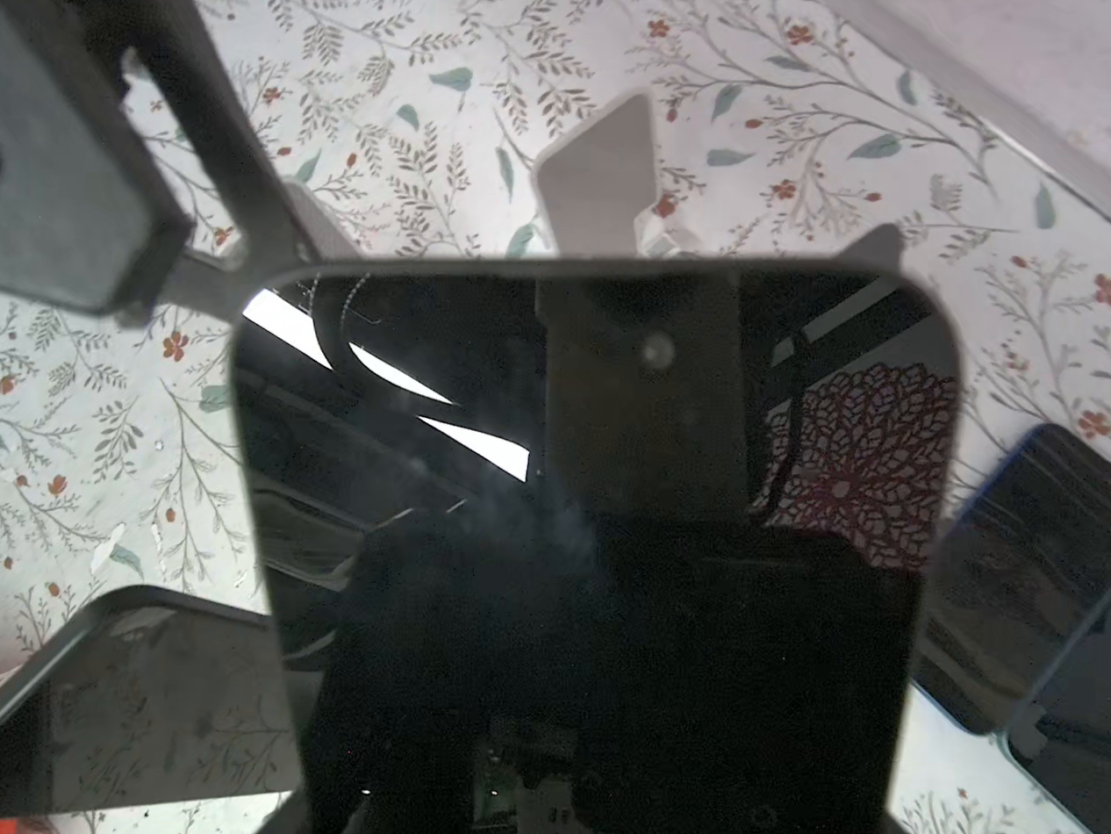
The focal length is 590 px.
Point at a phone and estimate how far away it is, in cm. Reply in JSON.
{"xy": [1038, 549], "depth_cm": 29.5}
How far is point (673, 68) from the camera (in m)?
0.390
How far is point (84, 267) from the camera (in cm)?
6.6
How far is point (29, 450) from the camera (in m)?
0.371
